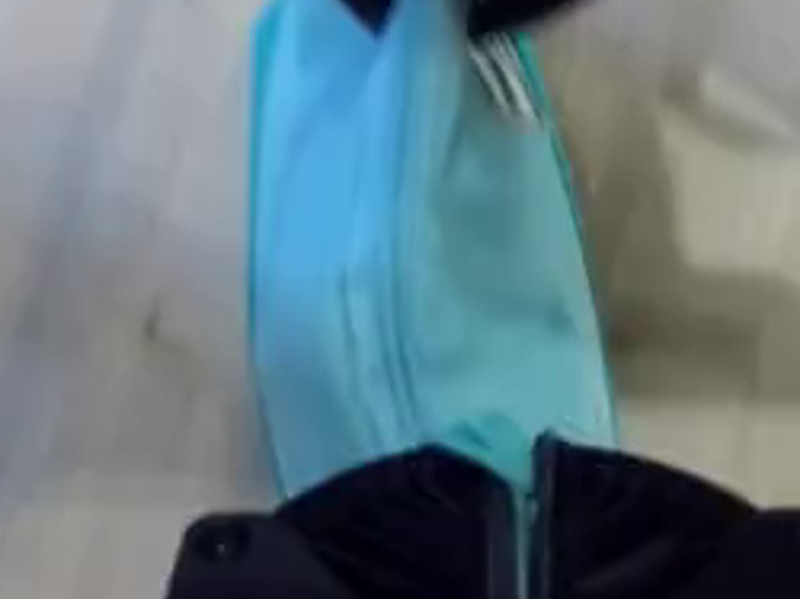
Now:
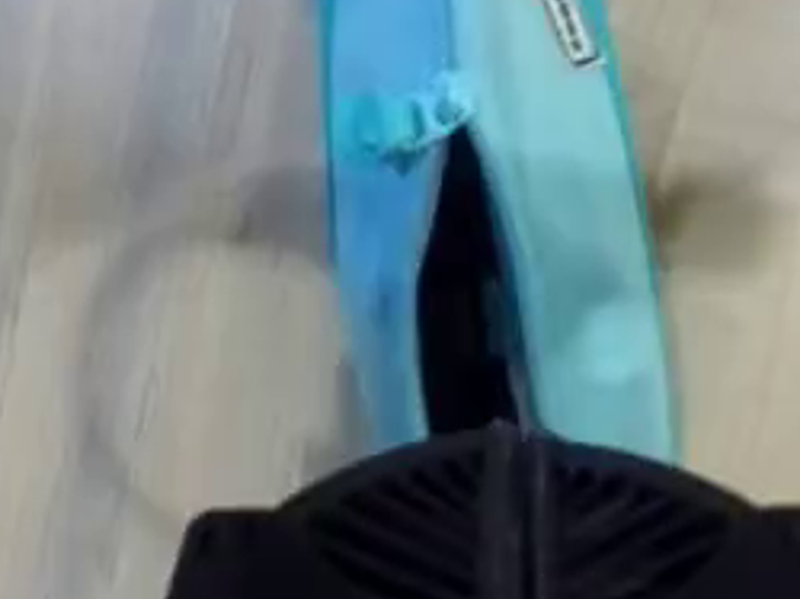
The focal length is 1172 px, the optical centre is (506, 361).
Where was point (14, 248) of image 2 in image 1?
out of view
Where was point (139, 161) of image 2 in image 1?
[41, 252]
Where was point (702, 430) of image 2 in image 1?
hidden
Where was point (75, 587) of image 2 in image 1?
out of view
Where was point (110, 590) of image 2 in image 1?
out of view
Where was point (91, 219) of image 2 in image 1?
out of view
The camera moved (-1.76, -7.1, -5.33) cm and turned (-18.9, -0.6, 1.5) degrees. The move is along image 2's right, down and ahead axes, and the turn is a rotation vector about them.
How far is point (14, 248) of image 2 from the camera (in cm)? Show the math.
In image 1: out of view, so can't triangulate
Depth: about 35.9 cm
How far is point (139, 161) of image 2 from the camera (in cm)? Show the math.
In image 1: (41, 252)
Lens distortion: small
Corrected for the turn = (41, 252) rotated by (18.9, 0.6, -1.5) degrees = (6, -151)
Parallax in y = -151 - 161 = -312 px
Pixels from centre = -151 - 361 = -512 px
Depth = (focal length * move down - pixels from centre * move ahead) / parallax = (1172 * (-7.1) - (-512) * (-5.33)) / (-312) = (-8321.2 - 2728.96) / (-312) = -11050.16 / (-312) = 35.4 cm
